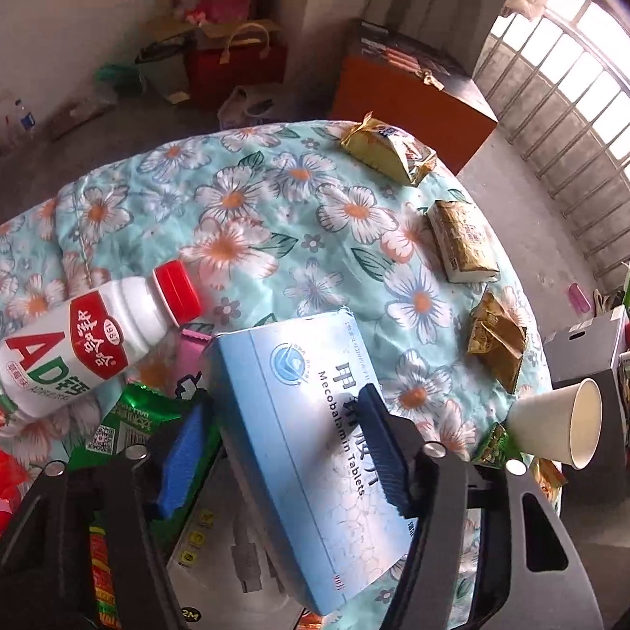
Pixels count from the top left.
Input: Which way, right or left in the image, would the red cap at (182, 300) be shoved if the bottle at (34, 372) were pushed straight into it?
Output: right
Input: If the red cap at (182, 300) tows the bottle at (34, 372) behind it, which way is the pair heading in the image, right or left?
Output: right
